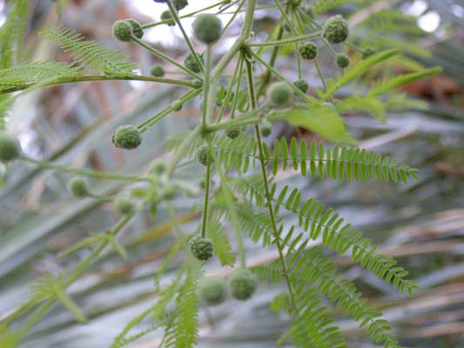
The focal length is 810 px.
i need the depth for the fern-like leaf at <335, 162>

Looking through the camera, the fern-like leaf at <335, 162> is about 21.5 cm away.

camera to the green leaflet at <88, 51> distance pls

The green leaflet at <88, 51> appears at a camera distance of 21.9 cm.

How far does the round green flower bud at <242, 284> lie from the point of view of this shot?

The range from the camera to the round green flower bud at <242, 284> is 19.9 cm.

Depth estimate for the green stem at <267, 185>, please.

Looking through the camera, the green stem at <267, 185> is about 22.3 cm away.

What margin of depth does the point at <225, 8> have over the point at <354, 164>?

Relative to the point at <354, 164>, the point at <225, 8> is further back by 4.2 cm.

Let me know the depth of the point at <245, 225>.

From the lens, the point at <245, 225> is about 23.5 cm away.

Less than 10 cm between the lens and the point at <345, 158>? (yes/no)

No

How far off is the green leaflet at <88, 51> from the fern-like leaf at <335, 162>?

The direct distance between the fern-like leaf at <335, 162> and the green leaflet at <88, 51> works out to 7.3 cm.

